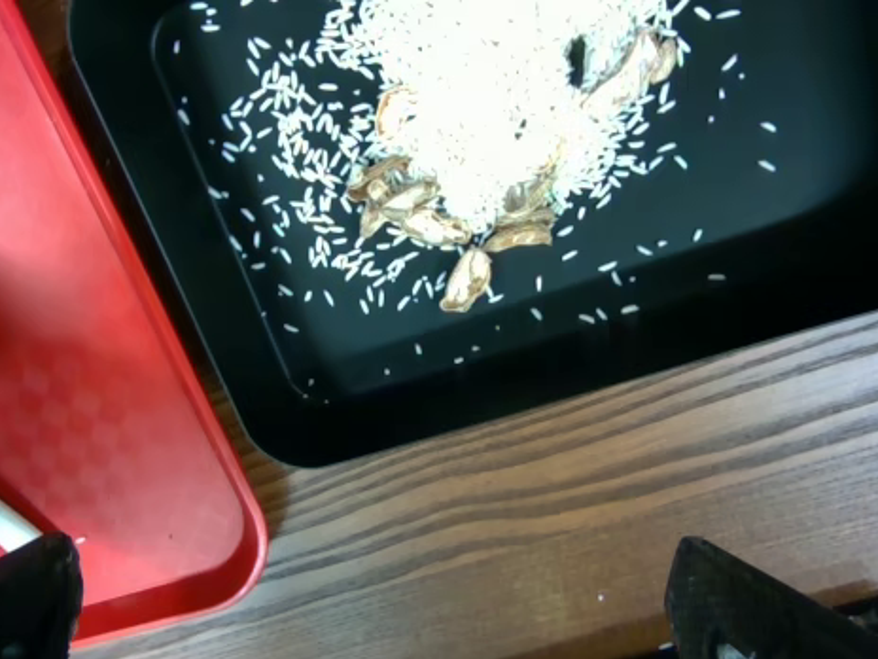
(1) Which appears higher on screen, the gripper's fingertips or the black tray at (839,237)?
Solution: The black tray at (839,237)
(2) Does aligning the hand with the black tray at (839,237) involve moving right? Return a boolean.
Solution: True
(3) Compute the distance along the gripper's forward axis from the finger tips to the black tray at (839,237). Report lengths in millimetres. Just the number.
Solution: 151
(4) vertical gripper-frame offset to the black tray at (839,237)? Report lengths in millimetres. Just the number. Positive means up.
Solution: +12
